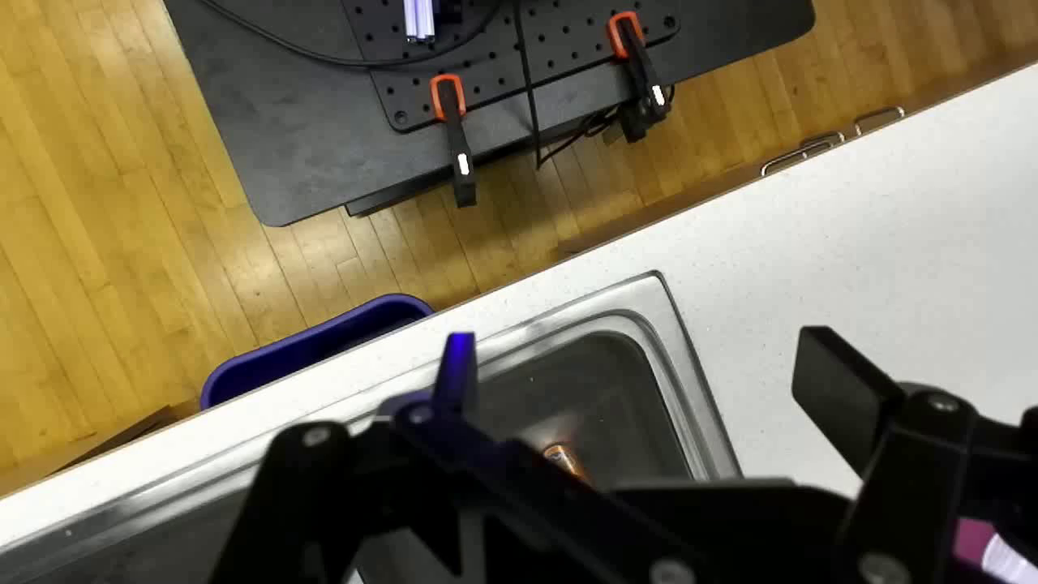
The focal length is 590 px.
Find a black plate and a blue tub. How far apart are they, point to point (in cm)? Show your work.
Black plate: pixel (559, 45), depth ≈ 57.6 cm
Blue tub: pixel (316, 345), depth ≈ 100.2 cm
Offset across the image ≈ 51.1 cm
Depth offset = 100.2 - 57.6 = 42.6 cm
Total distance = √(offset across the image² + depth offset²) = √(51.1² + 42.6²) = 66.5 cm
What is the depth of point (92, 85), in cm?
131.3
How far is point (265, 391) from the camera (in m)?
0.575
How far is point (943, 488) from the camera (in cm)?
8.3
